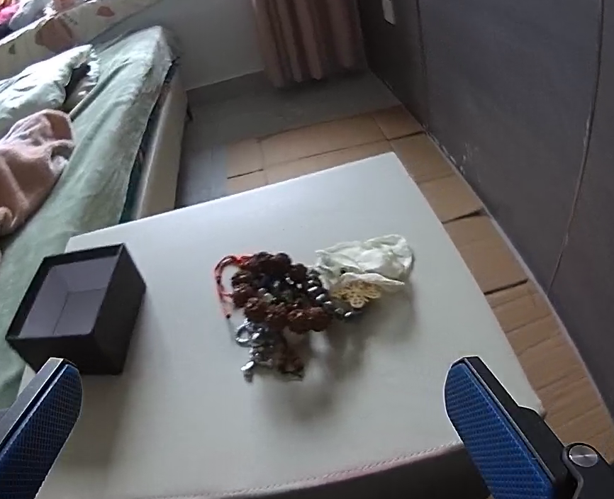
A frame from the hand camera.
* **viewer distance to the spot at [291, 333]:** 0.36m
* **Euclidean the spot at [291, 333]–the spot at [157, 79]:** 1.16m
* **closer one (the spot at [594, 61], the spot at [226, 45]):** The spot at [594, 61]
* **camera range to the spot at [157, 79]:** 1.24m
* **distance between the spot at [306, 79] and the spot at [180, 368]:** 1.64m
